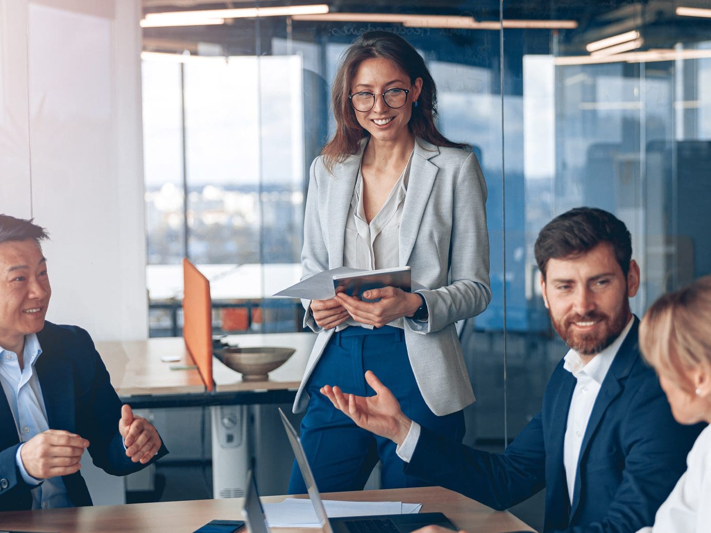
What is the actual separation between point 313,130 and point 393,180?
1.41 metres

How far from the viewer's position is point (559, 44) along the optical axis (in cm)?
379

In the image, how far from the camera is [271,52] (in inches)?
138

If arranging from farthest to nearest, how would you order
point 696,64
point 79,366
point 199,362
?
1. point 696,64
2. point 199,362
3. point 79,366

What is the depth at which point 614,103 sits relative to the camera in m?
3.86

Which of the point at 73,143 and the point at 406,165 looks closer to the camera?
the point at 406,165

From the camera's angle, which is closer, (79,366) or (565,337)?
(565,337)

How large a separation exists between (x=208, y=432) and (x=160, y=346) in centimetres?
45

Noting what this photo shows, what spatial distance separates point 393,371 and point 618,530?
80cm

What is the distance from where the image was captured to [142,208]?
333 cm

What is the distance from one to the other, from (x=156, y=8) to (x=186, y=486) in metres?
1.97

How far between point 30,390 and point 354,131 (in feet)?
3.39

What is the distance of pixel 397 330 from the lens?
2056mm

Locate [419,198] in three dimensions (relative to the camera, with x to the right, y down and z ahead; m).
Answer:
(0.16, -0.17, 2.12)

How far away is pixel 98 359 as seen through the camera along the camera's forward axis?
2.04 m

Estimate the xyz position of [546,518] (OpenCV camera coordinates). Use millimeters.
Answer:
(371, 490, 1634)

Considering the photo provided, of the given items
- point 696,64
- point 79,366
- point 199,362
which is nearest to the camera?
point 79,366

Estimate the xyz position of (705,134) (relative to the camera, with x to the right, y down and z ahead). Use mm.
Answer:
(1586, -600, 3825)

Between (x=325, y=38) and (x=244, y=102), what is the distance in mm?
443

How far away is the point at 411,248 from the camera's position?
212cm

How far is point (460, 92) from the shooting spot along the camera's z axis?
144 inches

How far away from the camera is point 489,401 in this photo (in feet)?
13.0

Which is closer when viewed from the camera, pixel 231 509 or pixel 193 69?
pixel 231 509
